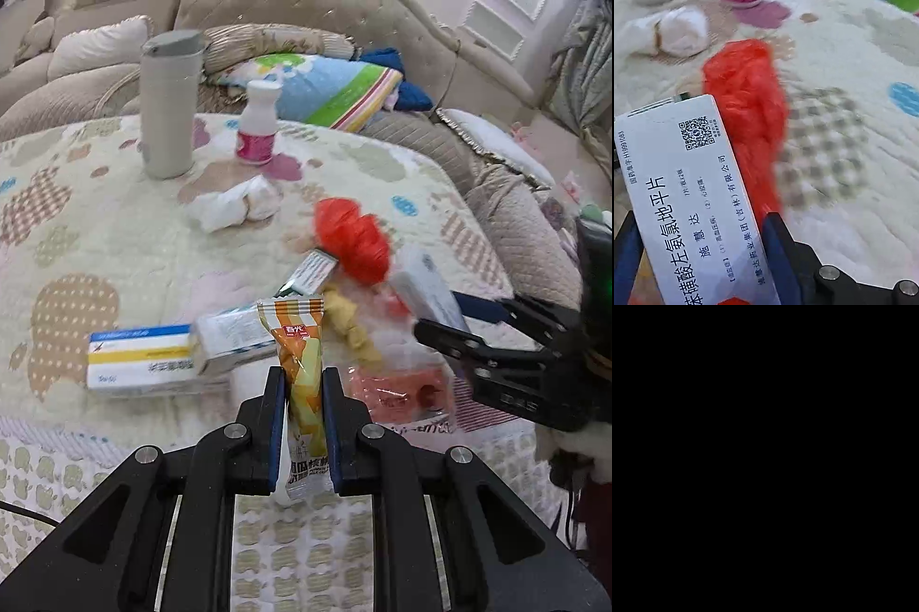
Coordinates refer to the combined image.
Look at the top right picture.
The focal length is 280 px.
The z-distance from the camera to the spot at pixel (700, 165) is 4 inches.
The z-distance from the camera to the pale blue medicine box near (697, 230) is 4 inches.
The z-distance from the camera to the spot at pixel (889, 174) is 7 inches.
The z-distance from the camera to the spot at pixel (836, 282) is 3 inches.
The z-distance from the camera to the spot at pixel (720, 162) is 4 inches.
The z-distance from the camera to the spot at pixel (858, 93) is 9 inches.
